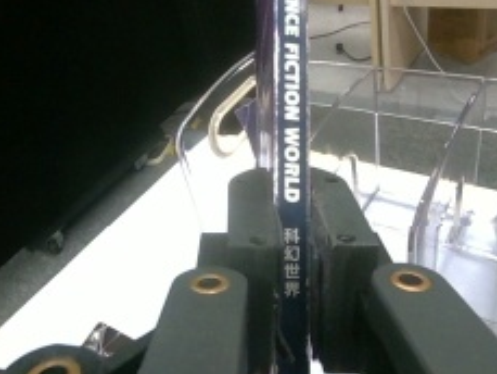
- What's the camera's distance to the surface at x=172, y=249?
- 43.0cm
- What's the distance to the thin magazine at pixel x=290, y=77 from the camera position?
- 9.1cm
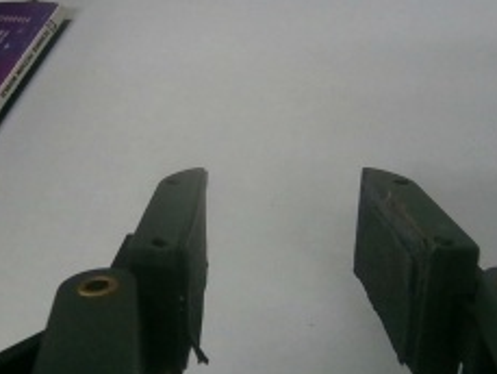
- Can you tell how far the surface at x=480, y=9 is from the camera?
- 15.6cm
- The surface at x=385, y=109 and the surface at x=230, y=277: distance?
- 7.4cm
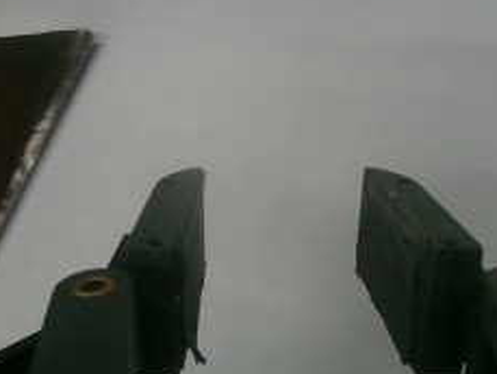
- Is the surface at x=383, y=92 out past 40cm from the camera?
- No
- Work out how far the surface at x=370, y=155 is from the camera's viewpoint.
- 14.9cm
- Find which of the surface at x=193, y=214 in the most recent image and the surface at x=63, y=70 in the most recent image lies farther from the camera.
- The surface at x=63, y=70 in the most recent image
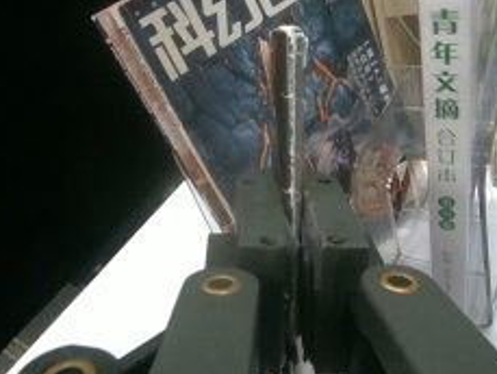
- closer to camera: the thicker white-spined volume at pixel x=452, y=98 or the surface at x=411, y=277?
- The surface at x=411, y=277
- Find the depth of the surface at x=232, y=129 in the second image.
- 18.1cm
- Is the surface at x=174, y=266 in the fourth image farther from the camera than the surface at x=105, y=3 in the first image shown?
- No
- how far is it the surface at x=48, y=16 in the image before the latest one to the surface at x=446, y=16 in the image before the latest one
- 20.2cm
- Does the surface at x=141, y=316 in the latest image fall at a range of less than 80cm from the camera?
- Yes
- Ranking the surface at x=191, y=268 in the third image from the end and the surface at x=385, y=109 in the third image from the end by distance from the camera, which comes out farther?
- The surface at x=385, y=109 in the third image from the end
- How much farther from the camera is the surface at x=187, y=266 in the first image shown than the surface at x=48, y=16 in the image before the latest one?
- 15.7cm
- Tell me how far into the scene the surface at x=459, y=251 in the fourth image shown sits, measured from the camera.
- 22.5cm
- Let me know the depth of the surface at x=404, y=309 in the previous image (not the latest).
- 7.7cm
